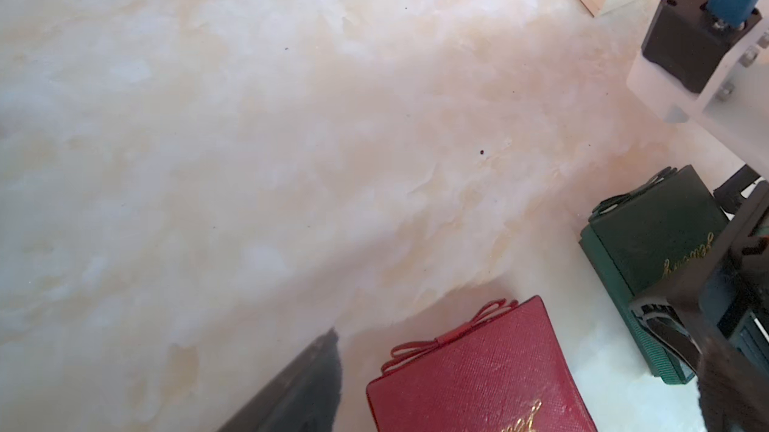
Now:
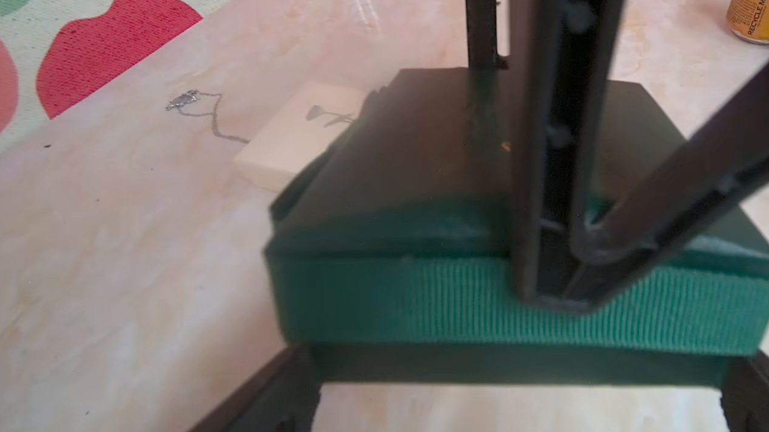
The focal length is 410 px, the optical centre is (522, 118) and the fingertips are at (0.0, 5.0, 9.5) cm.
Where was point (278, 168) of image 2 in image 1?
out of view
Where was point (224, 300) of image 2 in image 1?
[497, 8]
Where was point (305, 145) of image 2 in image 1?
out of view
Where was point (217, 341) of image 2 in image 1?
[486, 28]
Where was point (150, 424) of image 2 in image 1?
[437, 45]
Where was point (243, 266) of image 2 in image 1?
out of view
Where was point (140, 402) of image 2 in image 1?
[435, 27]
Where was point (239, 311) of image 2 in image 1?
[503, 22]
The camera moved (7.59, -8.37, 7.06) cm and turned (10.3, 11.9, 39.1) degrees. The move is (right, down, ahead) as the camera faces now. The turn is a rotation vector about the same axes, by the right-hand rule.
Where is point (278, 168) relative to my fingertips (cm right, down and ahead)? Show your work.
Same point in image 1: out of view, so can't triangulate
Estimated depth ≈ 29.4 cm
Right of the camera ≈ -17.5 cm
Down from the camera ≈ 3.4 cm
From the fingertips = (right, down, depth) − fingertips = (-17.5, 3.4, 29.4) − (0.0, 5.0, 9.5) = (-17.5, -1.6, 19.9) cm
Would closing now pinch that exact spot? no
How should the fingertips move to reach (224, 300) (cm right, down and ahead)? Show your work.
Same point in image 1: (497, 8)
Lens distortion: small, but non-square pixels can throw off triangulation
Estimated depth ≈ 26.4 cm
Right of the camera ≈ -19.2 cm
Down from the camera ≈ 11.0 cm
From the fingertips = (right, down, depth) − fingertips = (-19.2, 11.0, 26.4) − (0.0, 5.0, 9.5) = (-19.2, 6.0, 16.9) cm
Would closing now pinch that exact spot? no
